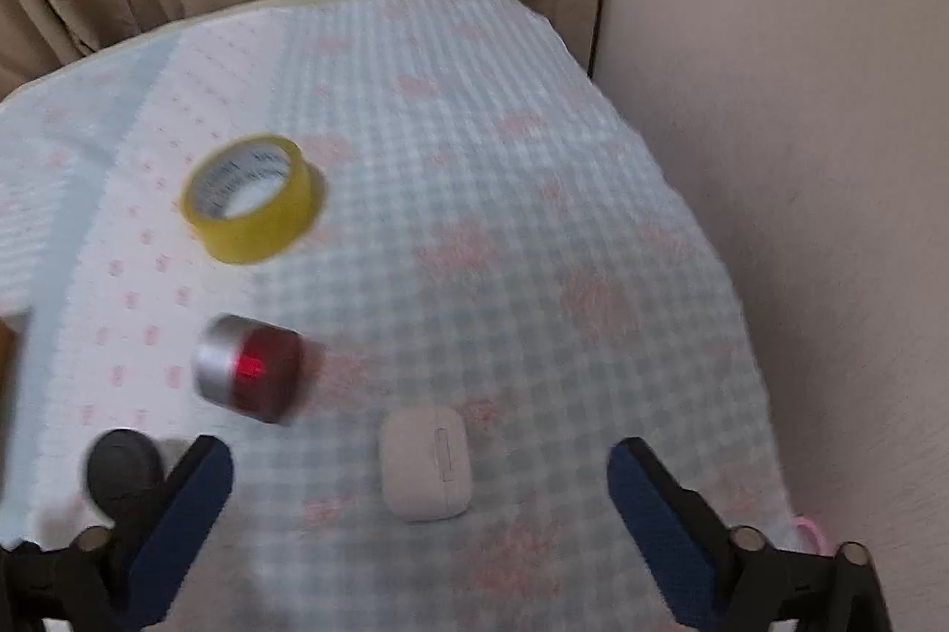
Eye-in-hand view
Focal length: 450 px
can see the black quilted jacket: No.
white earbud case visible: Yes.
